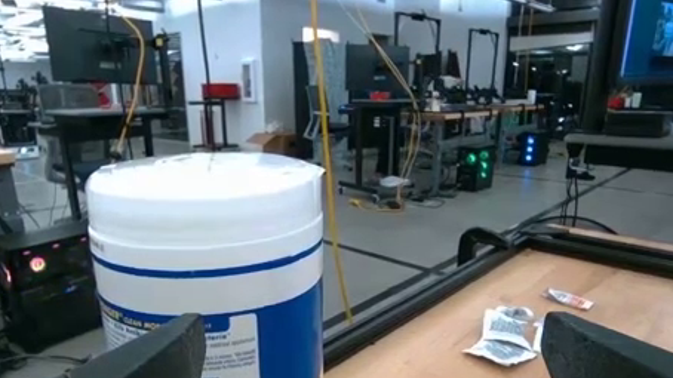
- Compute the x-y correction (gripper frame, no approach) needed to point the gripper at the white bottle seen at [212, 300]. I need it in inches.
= 2.1 left, 1.1 down
